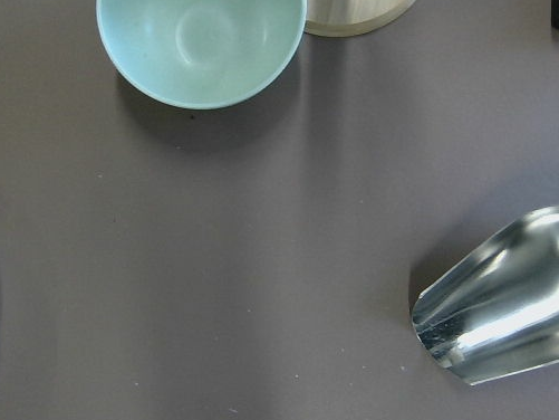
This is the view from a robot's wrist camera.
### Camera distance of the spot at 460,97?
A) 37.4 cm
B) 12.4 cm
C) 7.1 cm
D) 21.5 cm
A) 37.4 cm

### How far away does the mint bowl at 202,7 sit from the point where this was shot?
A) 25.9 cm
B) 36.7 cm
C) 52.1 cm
B) 36.7 cm

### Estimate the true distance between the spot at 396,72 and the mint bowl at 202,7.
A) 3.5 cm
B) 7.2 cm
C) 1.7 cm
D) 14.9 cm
D) 14.9 cm

